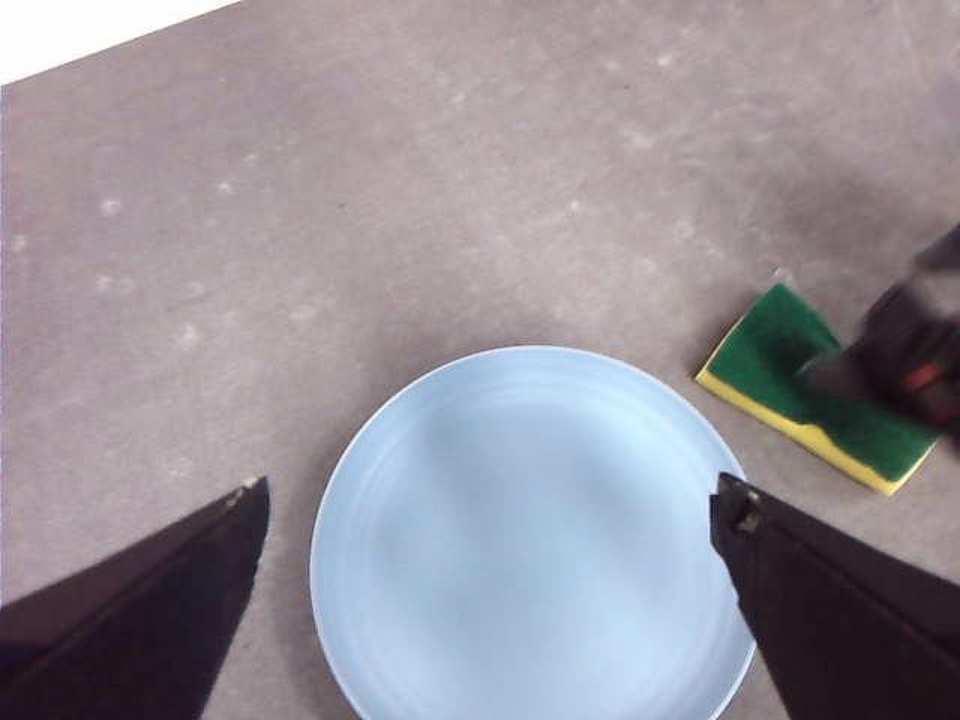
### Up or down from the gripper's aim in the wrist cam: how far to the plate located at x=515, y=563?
13.0 cm down

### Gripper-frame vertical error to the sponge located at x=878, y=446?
8.2 cm down

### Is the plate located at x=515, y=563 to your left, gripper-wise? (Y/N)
N

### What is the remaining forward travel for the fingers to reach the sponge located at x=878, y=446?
17.9 cm

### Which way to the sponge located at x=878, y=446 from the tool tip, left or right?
right

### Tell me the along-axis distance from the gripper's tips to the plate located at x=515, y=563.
15.3 cm

